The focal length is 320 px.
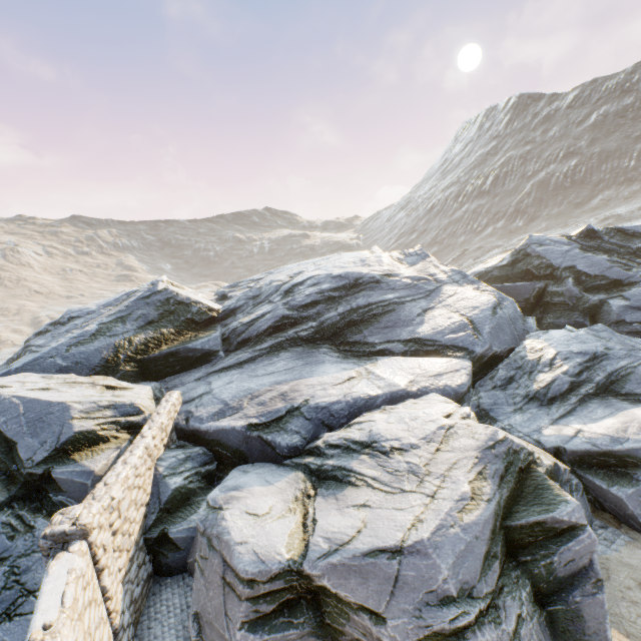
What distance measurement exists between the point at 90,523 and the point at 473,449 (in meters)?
6.85

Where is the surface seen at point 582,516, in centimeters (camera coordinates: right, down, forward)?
(440, 329, 538)

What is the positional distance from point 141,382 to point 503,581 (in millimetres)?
13293

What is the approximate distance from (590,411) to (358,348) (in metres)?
7.57

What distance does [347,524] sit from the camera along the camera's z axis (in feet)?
18.2

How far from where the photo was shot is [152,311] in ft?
47.4

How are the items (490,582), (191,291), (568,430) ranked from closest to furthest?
(490,582)
(568,430)
(191,291)

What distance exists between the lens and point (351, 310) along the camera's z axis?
14367 millimetres

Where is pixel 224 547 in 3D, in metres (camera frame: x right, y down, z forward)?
(-1.75, 4.15, 5.86)

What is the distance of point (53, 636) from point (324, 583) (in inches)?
134

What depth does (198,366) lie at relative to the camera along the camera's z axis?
1388 cm

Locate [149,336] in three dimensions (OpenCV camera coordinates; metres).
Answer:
(-7.42, 0.67, 13.93)

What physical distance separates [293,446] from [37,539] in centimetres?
579

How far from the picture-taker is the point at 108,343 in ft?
40.9

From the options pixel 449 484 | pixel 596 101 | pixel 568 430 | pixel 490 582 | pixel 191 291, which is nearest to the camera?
pixel 490 582

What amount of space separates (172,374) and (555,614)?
13519 mm

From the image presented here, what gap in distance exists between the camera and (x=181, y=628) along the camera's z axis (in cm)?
656

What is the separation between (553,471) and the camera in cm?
737

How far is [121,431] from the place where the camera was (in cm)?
909

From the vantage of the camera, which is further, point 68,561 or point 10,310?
point 10,310

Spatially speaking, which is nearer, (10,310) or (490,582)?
(490,582)

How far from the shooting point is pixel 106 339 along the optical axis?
41.2 feet
